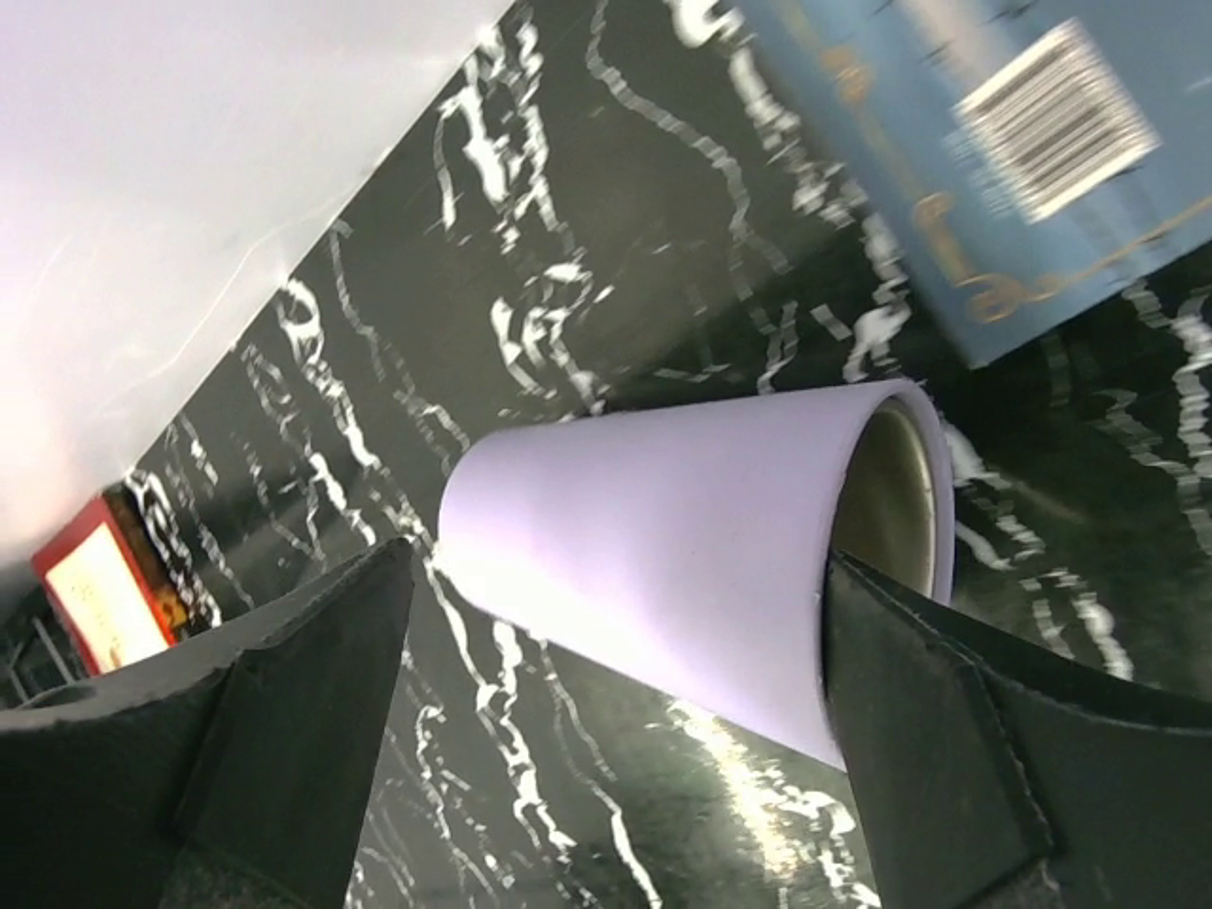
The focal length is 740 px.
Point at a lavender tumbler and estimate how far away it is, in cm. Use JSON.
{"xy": [654, 540], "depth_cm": 15.1}
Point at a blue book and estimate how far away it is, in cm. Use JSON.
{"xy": [1025, 141], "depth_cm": 15.2}
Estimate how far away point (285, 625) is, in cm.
9.9
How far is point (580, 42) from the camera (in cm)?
22.0
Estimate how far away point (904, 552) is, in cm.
18.1
